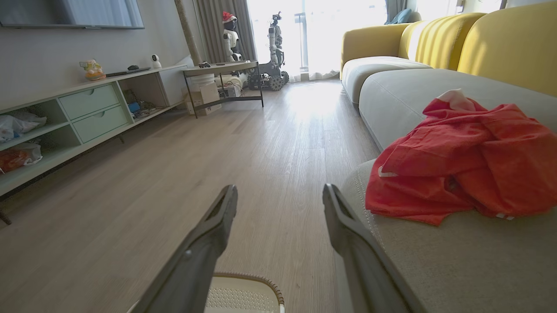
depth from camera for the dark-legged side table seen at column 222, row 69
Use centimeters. It's 204.9 centimeters away.
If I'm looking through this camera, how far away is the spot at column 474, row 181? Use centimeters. 26.0 centimeters.
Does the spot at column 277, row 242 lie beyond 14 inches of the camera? Yes.
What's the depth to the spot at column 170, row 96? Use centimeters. It's roughly 208.2 centimeters from the lens.
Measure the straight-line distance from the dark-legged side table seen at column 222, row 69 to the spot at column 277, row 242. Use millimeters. roughly 1805 millimeters
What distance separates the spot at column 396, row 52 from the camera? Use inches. Roughly 92.5 inches.
